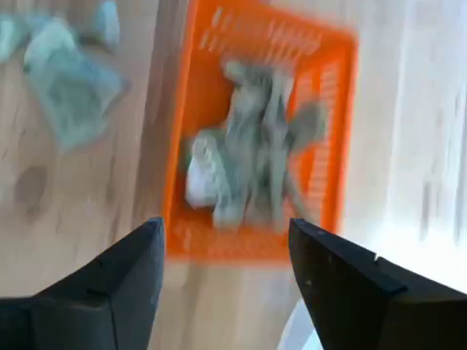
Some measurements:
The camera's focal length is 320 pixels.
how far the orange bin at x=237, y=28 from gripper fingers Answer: 153 mm.
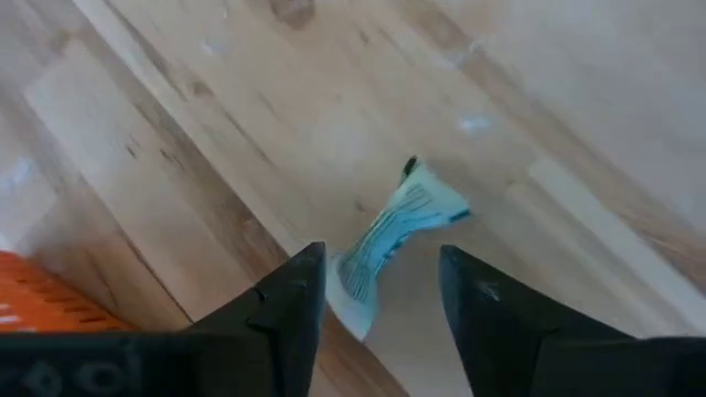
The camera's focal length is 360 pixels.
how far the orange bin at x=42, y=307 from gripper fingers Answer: 122 mm.
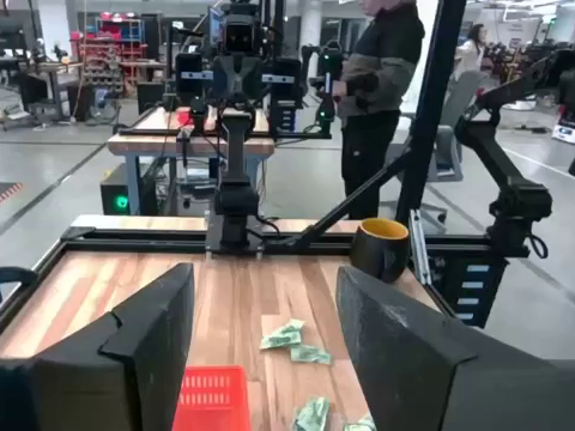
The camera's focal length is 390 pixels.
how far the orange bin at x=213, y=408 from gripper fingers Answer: 405 mm.
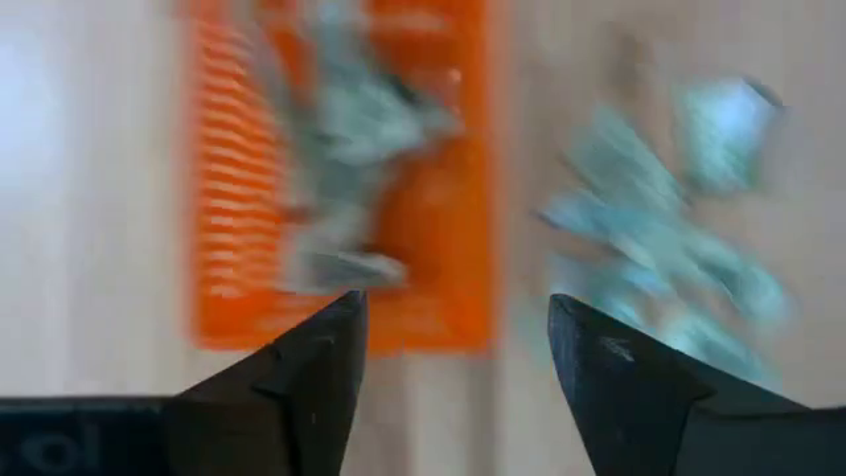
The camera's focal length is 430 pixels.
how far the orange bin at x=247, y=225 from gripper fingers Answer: 126 mm.
